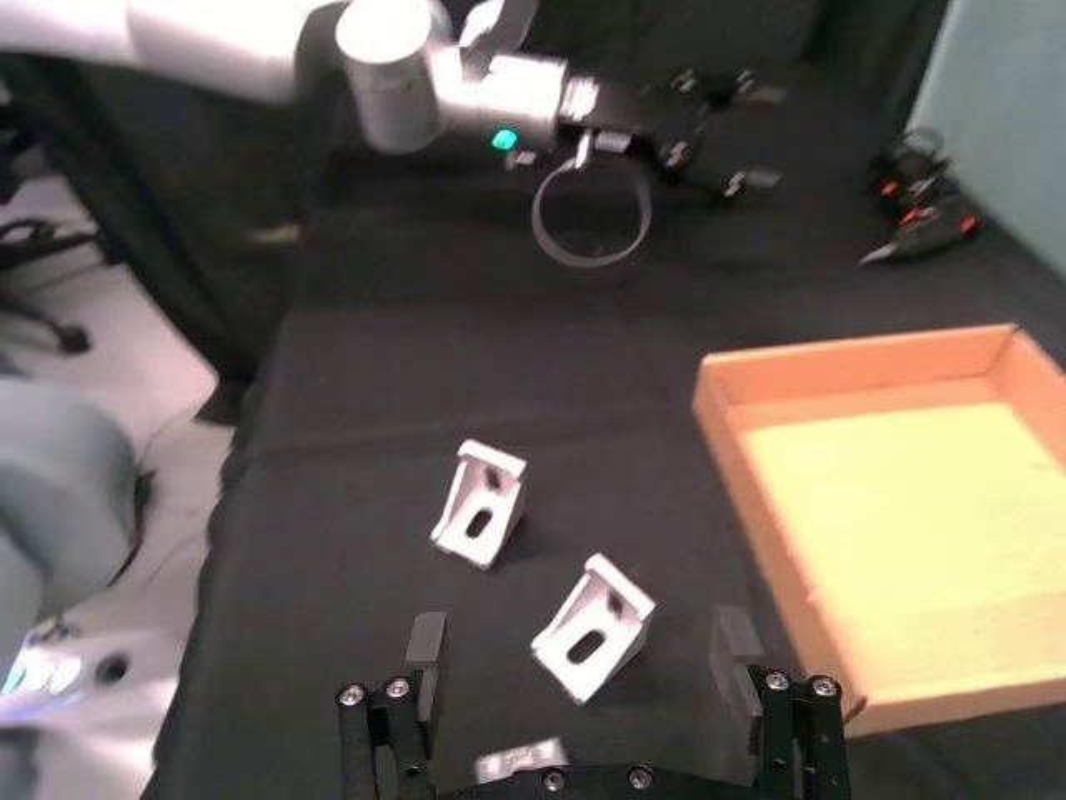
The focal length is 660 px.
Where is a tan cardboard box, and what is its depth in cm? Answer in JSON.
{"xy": [893, 465], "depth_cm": 37.5}
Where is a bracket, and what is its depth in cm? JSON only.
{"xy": [597, 632], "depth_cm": 30.6}
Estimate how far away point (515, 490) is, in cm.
33.1
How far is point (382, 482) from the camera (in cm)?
37.1
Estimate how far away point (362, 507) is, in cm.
35.9
